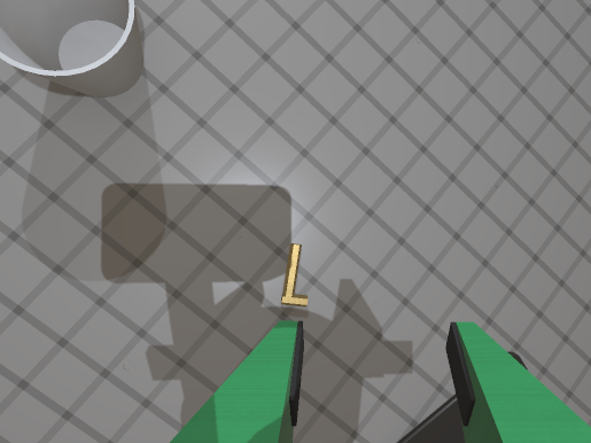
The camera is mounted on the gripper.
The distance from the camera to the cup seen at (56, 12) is 343 millimeters.
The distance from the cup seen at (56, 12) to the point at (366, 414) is 400 millimeters.
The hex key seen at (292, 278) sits 376 millimeters from the camera.
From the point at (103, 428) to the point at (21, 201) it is 184 millimeters.
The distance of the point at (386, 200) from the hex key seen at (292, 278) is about 109 millimeters.
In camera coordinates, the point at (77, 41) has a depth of 364 millimeters.
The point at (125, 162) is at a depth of 371 millimeters.
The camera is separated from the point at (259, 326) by 381 millimeters.
